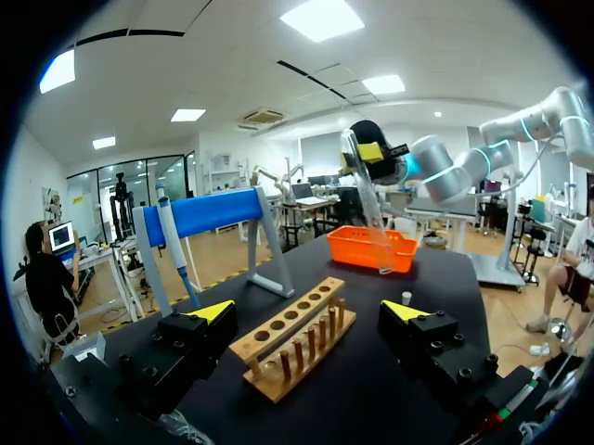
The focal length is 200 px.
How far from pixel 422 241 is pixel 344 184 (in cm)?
359.2

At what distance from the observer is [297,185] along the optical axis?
2.54m

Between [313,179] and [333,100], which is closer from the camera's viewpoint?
[333,100]

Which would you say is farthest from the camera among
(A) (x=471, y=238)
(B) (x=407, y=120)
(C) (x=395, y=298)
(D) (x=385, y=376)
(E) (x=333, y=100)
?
(B) (x=407, y=120)

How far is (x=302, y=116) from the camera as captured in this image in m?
4.07

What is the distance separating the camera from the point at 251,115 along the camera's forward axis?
345.9 cm

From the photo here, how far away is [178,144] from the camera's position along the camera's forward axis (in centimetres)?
437.9

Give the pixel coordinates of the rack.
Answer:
(270,349)

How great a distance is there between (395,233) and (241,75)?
9.132ft

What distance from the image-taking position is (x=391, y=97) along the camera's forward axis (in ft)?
9.30

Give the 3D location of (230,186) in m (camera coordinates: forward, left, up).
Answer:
(4.711, 1.962, 1.172)

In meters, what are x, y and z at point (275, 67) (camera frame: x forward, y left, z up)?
(1.870, 0.416, 2.153)

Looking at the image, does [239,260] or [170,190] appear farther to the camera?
[170,190]

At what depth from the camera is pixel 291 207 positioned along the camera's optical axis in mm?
2232

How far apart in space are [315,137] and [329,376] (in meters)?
6.26

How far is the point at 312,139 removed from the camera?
5.71m

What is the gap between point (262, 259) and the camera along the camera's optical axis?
107.27 inches

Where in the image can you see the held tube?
(368, 214)

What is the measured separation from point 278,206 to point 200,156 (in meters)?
3.20
